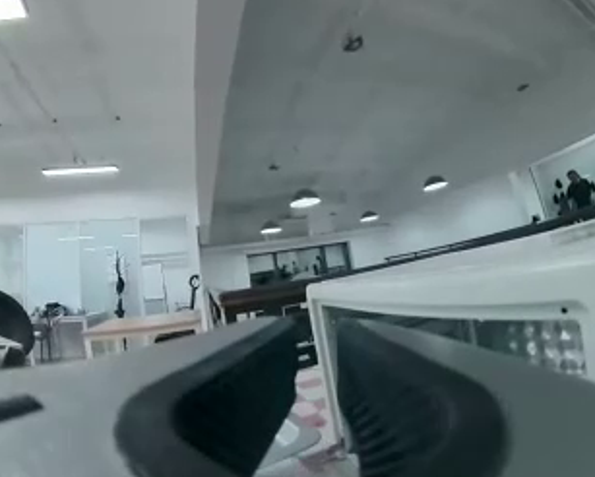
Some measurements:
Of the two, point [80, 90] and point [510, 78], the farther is point [510, 78].
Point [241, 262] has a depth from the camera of 24.4 ft.
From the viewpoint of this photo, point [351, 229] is 23.3 ft away.
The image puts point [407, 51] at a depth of 10.5 ft.
